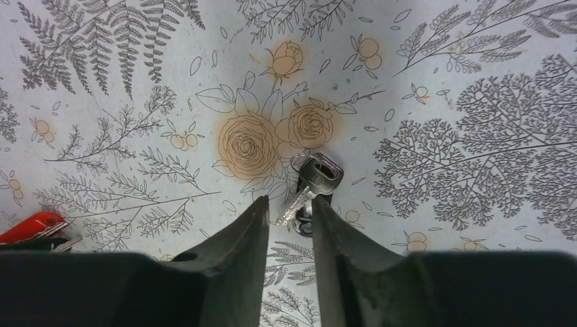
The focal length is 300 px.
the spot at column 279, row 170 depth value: 0.184 m
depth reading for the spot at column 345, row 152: 0.173 m
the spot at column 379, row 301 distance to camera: 0.046 m
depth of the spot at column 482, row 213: 0.168 m
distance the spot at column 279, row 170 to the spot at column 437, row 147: 0.092 m
